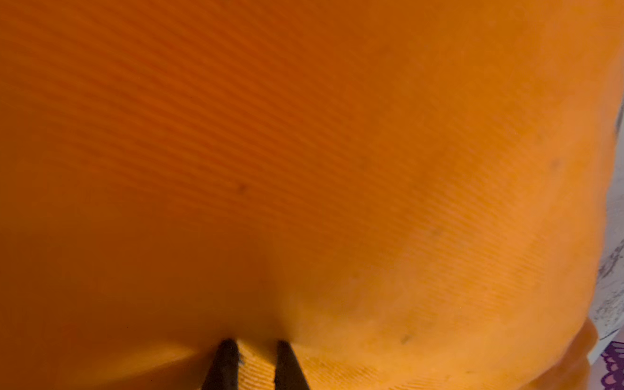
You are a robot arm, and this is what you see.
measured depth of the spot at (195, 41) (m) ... 0.051
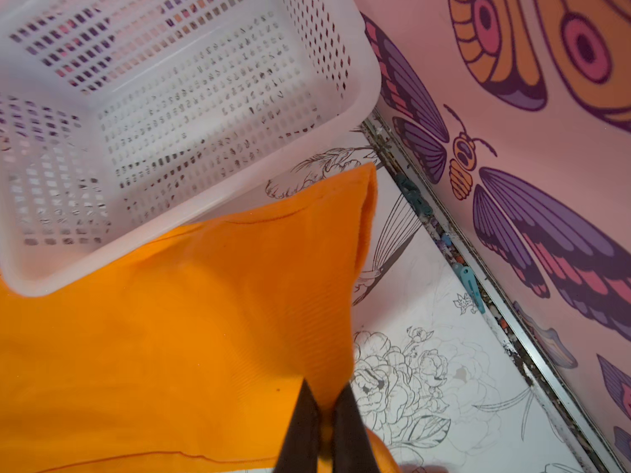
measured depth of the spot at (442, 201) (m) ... 0.321
